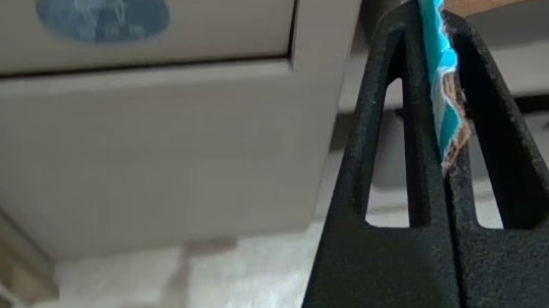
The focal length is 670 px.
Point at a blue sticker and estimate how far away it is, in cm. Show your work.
Pixel: (93, 13)
Endpoints: (37, 14), (168, 14)
Apparent size = 168 − 37 = 131 px
Real size ≈ 10.2 cm
Depth = focal length × real size / apparent size = 670 × 10.2 / 131 = 52.2 cm
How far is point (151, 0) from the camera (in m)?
0.544
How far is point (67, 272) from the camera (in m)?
1.072
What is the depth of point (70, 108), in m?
0.660
